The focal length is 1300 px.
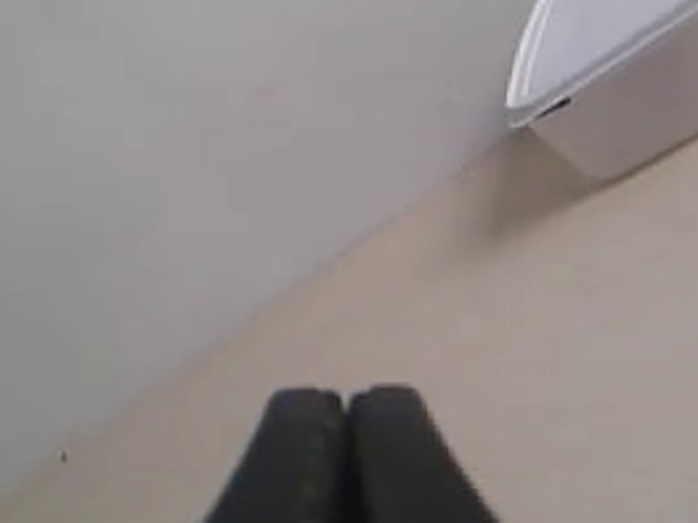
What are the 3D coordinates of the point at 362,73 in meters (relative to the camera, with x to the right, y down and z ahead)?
(0.008, -0.116, 0.798)

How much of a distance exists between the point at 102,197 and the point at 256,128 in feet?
0.416

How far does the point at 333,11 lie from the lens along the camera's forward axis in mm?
772

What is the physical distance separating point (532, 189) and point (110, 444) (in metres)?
0.425

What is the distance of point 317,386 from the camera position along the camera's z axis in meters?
0.766

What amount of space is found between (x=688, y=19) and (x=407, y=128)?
0.272 meters

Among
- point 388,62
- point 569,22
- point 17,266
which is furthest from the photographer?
point 17,266

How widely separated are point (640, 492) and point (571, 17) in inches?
11.10

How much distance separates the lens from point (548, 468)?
536mm

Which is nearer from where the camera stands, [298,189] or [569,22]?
[569,22]

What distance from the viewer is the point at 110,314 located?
3.150ft

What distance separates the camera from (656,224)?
597mm

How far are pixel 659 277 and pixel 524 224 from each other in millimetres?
149

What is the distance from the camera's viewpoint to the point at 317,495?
0.321 feet

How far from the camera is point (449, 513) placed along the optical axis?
94mm

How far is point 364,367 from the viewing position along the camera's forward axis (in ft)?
2.424

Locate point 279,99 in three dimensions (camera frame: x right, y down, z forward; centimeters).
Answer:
(-4.4, -10.2, 82.1)

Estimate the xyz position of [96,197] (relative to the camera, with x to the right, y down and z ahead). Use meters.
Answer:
(-0.172, -0.043, 0.890)

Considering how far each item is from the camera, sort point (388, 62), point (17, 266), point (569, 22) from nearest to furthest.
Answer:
1. point (569, 22)
2. point (388, 62)
3. point (17, 266)

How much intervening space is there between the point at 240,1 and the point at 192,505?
0.301m

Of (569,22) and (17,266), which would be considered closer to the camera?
(569,22)

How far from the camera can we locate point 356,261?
33.99 inches
